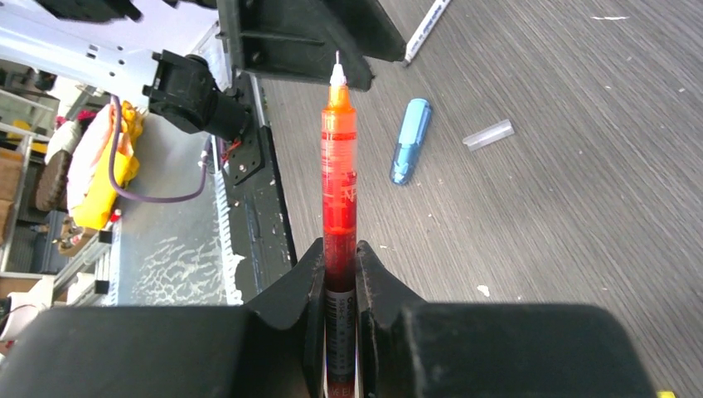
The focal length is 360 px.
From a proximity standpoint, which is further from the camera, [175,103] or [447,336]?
[175,103]

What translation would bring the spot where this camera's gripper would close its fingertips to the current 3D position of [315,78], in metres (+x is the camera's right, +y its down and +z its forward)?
(-0.016, -0.093, 0.064)

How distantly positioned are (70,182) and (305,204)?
73.9cm

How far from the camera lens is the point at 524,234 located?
0.930 feet

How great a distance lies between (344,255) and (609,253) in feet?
0.774

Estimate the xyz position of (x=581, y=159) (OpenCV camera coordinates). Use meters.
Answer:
(0.179, -0.033, 0.271)

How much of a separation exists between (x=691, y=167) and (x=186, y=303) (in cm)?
59.0

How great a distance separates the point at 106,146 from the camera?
2.496ft

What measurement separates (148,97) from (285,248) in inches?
9.88

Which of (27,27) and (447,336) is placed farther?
(27,27)

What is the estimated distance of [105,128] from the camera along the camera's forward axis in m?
0.808

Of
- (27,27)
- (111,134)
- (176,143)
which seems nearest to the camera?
(27,27)

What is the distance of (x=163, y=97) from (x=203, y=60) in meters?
0.091

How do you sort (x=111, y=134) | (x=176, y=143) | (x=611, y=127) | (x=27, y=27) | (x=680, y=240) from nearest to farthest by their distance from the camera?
(x=680, y=240)
(x=611, y=127)
(x=27, y=27)
(x=176, y=143)
(x=111, y=134)

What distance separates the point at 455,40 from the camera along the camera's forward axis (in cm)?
36.8

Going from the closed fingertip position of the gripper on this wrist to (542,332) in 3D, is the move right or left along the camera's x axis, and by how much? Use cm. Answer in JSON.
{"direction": "right", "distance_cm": 2.1}

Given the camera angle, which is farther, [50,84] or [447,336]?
[50,84]

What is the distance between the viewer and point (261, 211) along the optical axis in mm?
491

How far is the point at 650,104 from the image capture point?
0.253m

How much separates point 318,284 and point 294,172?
38.2 centimetres

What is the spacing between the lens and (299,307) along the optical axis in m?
0.079

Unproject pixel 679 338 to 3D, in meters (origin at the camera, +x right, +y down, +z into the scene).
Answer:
(0.202, 0.082, 0.216)

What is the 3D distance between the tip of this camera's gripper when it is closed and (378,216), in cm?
22.6

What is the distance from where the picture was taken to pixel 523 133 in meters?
0.303

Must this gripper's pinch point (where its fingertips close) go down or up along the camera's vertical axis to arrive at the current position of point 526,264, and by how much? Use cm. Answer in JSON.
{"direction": "down", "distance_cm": 2.9}

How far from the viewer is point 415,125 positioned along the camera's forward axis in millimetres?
356

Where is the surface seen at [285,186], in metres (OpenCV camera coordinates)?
(-0.081, -0.022, 0.475)
